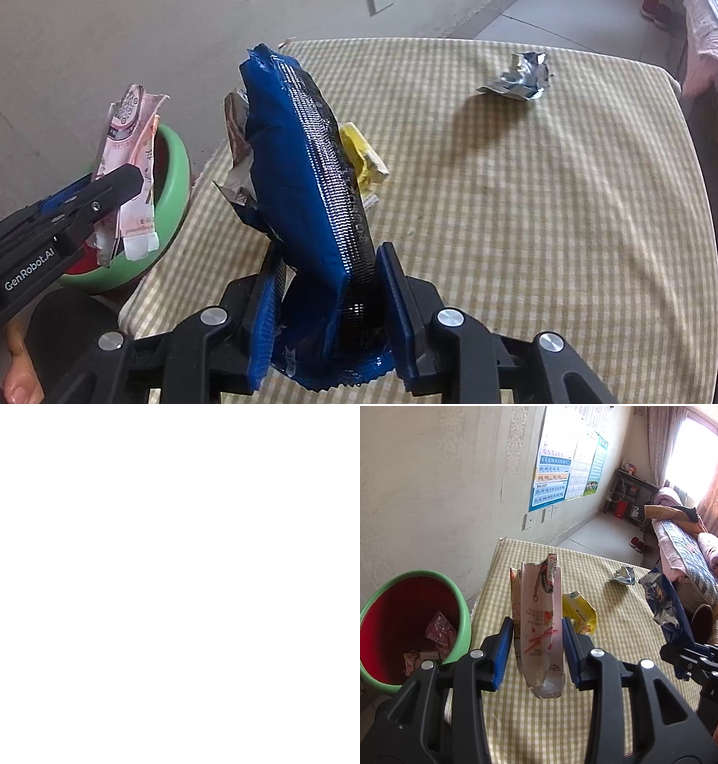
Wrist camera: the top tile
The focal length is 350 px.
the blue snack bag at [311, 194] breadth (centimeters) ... 3.1
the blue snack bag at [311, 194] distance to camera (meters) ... 0.099
